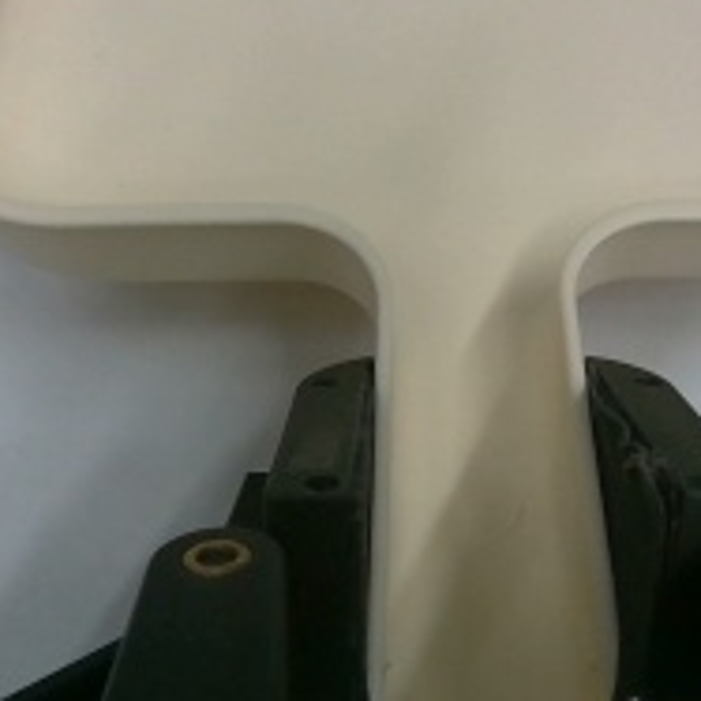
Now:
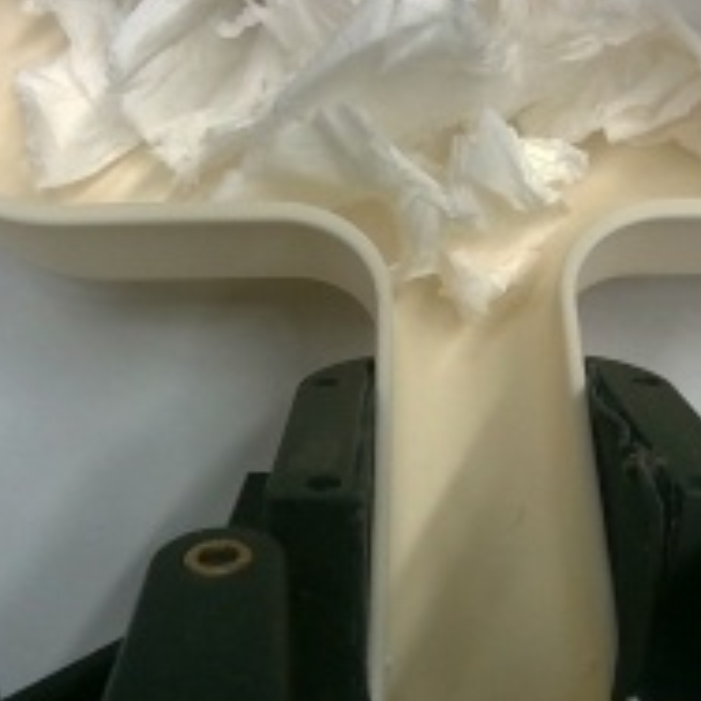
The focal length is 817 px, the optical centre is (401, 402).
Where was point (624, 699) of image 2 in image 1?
on the gripper
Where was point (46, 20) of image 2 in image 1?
out of view
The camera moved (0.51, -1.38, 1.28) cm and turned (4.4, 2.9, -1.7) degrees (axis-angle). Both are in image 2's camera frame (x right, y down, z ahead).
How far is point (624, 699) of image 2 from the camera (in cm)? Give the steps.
Same point in image 1: it moves with the camera, so can't triangulate
Depth by eye: about 7.6 cm
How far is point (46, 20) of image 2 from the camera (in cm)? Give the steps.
Same point in image 1: out of view, so can't triangulate
Depth by eye: about 14.3 cm
